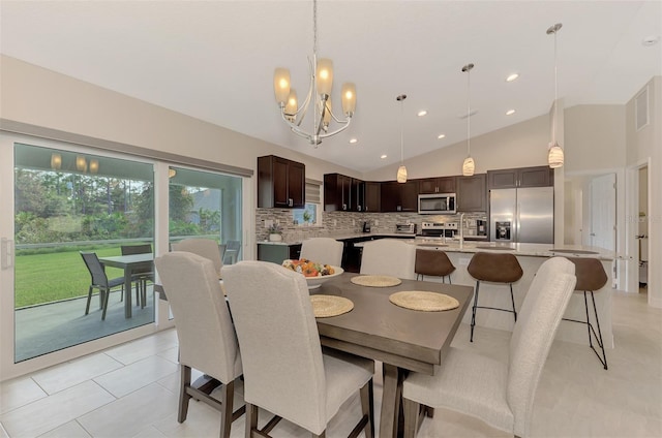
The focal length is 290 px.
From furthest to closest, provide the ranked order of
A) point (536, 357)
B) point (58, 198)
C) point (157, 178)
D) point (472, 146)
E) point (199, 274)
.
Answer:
point (472, 146) > point (157, 178) > point (58, 198) > point (199, 274) > point (536, 357)

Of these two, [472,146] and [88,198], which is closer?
[88,198]

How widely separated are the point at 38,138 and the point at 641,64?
22.3 ft

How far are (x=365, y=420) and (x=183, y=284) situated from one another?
4.09 ft

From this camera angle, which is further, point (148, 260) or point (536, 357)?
point (148, 260)

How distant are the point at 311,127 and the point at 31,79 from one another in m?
2.90

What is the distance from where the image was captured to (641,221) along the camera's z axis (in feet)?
16.4

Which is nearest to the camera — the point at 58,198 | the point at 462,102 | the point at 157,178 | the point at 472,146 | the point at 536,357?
the point at 536,357

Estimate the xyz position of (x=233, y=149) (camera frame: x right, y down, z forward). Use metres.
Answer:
(-1.34, -0.96, 3.91)

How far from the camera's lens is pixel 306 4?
6.88 ft

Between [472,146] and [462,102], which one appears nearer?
[462,102]

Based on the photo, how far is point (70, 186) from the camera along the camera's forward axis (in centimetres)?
262

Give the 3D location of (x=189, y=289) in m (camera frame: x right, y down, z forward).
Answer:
(-0.75, 0.38, 1.52)

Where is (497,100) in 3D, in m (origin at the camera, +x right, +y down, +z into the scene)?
(2.54, -1.81, 4.37)

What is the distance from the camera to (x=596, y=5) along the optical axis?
266 cm

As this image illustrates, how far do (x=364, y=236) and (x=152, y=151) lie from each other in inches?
170

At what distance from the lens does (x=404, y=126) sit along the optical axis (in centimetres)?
482

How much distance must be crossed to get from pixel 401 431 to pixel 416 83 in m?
3.47

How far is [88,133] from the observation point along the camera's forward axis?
8.46 feet

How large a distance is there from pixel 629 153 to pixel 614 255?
331cm

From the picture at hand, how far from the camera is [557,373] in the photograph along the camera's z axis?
2291 mm

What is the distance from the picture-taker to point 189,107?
10.6ft

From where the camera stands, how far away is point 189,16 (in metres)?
2.07
